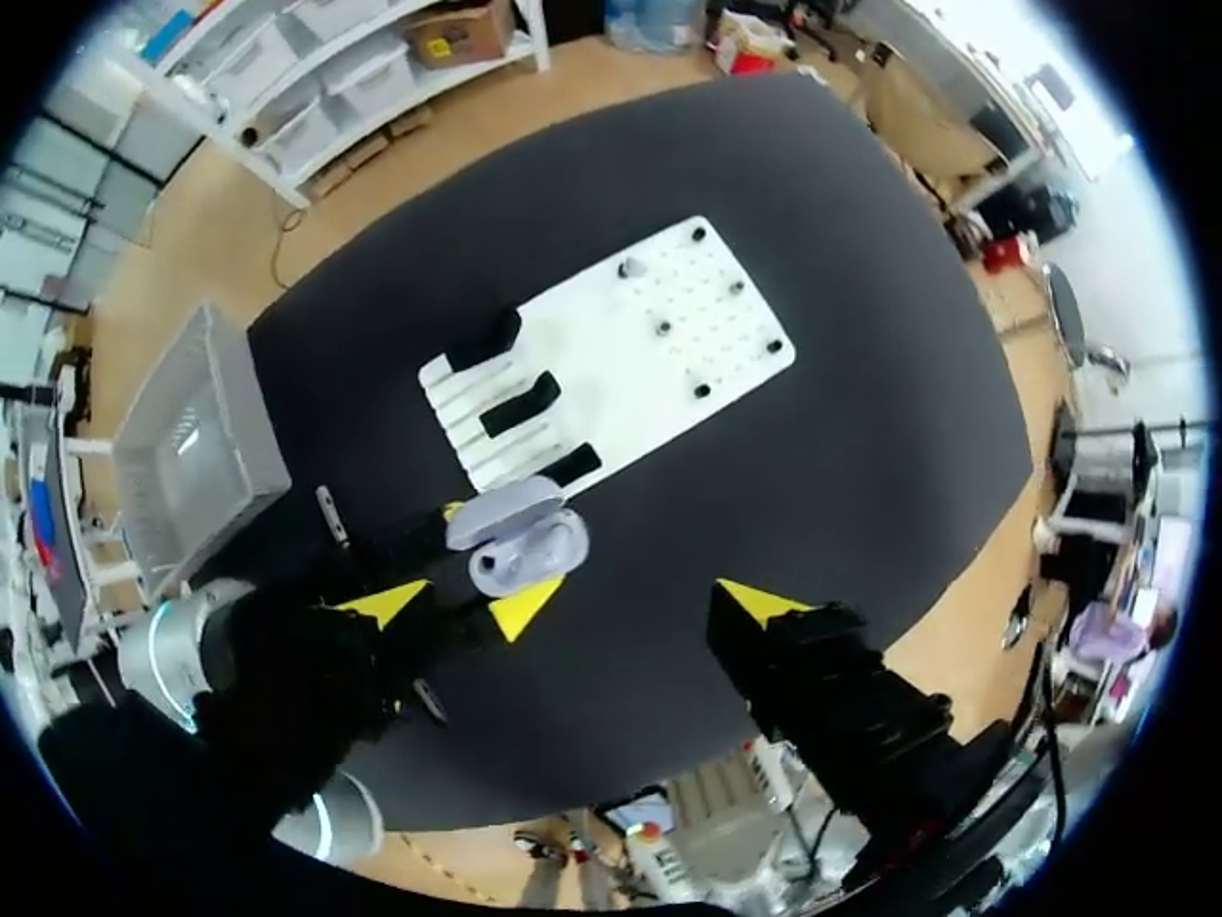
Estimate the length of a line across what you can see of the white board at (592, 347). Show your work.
Actual span ~ 15.8 cm
Edge pixels: (557, 286), (653, 450)
Span in pixels = sqrt((653 - 557)**2 + (450 - 286)**2) = 190 px
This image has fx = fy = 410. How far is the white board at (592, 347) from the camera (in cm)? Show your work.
Depth = focal length * actual span / span in pixels = 410 * 15.8 / 190 = 34.1 cm
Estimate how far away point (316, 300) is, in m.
0.340
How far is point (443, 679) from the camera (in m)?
0.325
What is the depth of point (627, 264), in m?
0.294
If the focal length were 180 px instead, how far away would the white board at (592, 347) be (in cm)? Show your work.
Depth = focal length * actual span / span in pixels = 180 * 15.8 / 190 = 15.0 cm
